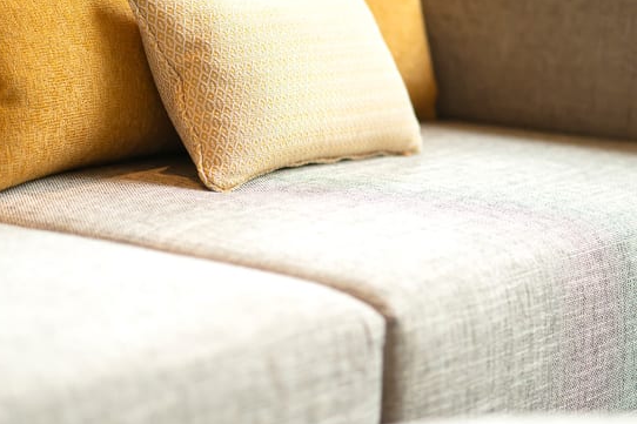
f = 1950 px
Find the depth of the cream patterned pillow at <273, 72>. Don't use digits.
Two hundred fifty-nine centimetres
